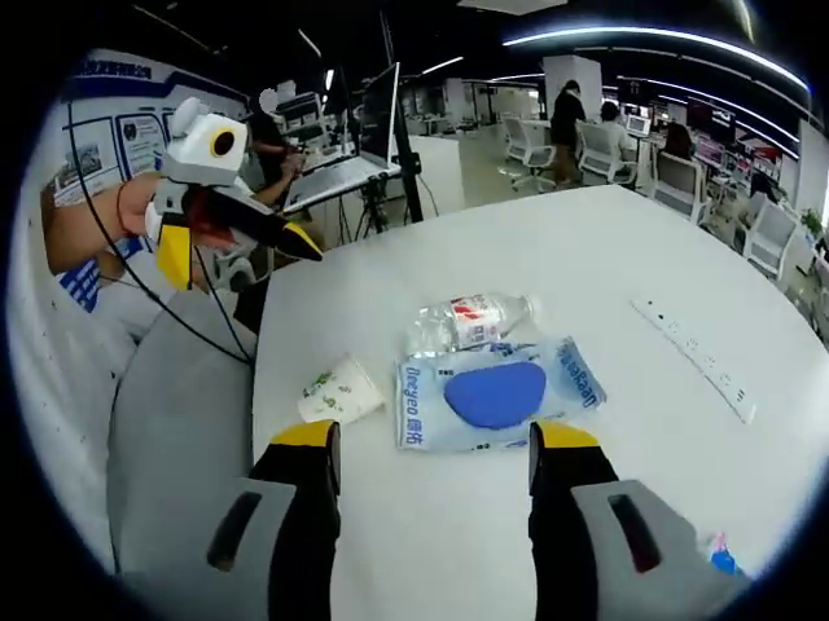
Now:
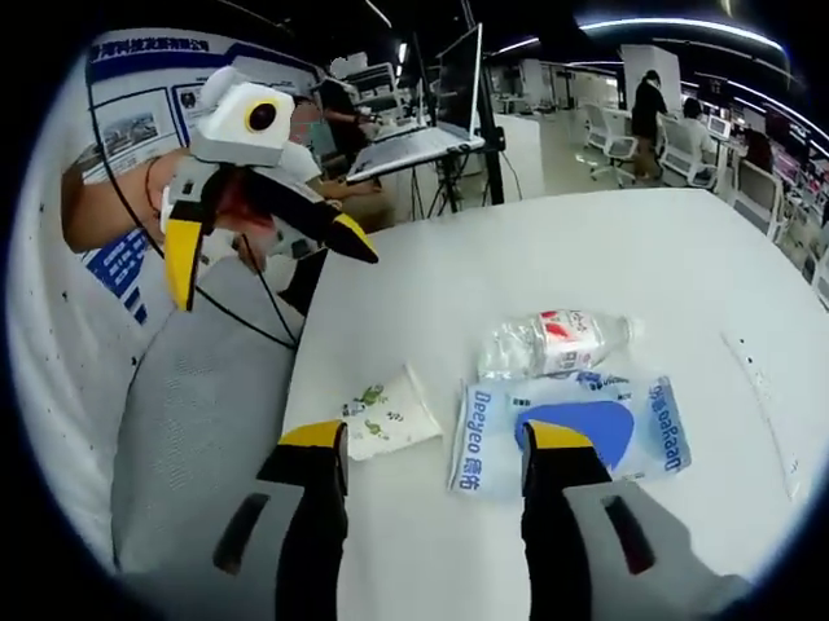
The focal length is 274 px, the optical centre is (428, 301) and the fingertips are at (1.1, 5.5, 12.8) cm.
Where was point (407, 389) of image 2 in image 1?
[352, 368]
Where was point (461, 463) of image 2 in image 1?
[404, 423]
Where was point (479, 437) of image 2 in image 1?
[416, 402]
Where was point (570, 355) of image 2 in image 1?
[478, 328]
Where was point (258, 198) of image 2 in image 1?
[218, 215]
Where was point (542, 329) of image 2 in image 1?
[452, 311]
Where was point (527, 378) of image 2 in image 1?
[448, 353]
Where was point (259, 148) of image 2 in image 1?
[221, 170]
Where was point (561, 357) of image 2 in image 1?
[471, 332]
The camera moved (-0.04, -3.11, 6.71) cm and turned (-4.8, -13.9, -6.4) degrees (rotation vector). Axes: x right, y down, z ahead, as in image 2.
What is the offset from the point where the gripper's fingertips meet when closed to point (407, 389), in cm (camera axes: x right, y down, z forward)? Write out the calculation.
In image 1: (352, 368)
Lens distortion: small
Without the rotation = (352, 368) rotated by (4.8, 13.9, 6.4) degrees = (416, 337)
Shift in y = 337 - 389 = -52 px
Pixels from centre = 337 - 301 = 36 px
Depth = (focal length · move down - pixels from centre · move ahead) / shift = (274 · (-3.11) - 36 · 6.71) / (-52) = (-852.14 - 241.56) / (-52) = -1093.7 / (-52) = 21.0 cm
Right of the camera ≈ -1.7 cm
Down from the camera ≈ 7.0 cm
From the fingertips = (right, down, depth) - fingertips = (-1.7, 7.0, 21.0) - (1.1, 5.5, 12.8) = (-2.8, 1.5, 8.2) cm
If I closed now, would that point be between the fingertips? no
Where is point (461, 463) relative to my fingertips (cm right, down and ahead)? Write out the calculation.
In image 1: (404, 423)
Lens distortion: too large to triangulate
Depth ≈ 18.8 cm
Right of the camera ≈ 2.6 cm
Down from the camera ≈ 12.9 cm
From the fingertips = (right, down, depth) - fingertips = (2.6, 12.9, 18.8) - (1.1, 5.5, 12.8) = (1.5, 7.4, 6.0) cm
If I closed now, would that point be between the fingertips? no
